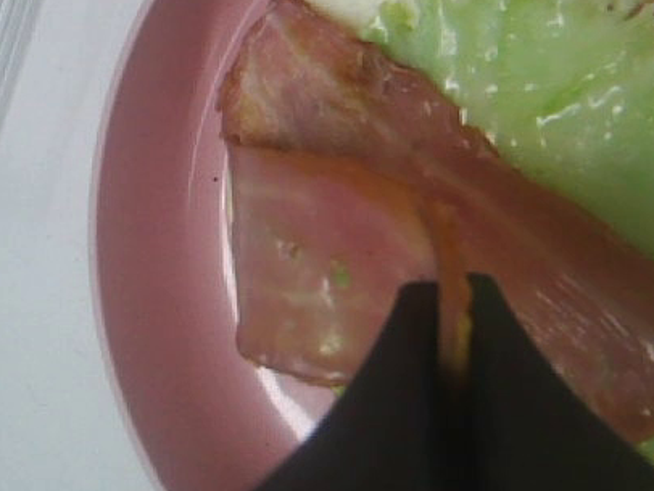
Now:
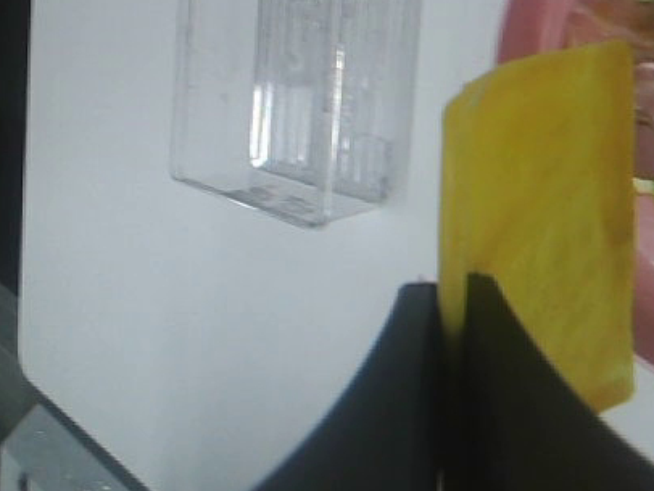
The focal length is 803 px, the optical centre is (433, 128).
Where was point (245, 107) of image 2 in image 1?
out of view
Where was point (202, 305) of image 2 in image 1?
out of view
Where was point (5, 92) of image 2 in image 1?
out of view
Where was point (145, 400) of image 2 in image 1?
out of view
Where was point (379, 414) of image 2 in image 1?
on the gripper
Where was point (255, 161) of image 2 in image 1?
out of view
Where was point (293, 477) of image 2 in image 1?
on the gripper
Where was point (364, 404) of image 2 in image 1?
on the gripper
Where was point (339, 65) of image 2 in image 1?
out of view
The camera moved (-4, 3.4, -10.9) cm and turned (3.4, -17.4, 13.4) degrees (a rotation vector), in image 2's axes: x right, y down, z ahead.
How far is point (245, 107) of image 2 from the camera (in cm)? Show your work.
In image 1: out of view, so can't triangulate
Depth by eye ~ 49.8 cm
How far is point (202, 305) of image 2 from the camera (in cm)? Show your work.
In image 1: out of view, so can't triangulate
Depth by eye ~ 53.3 cm
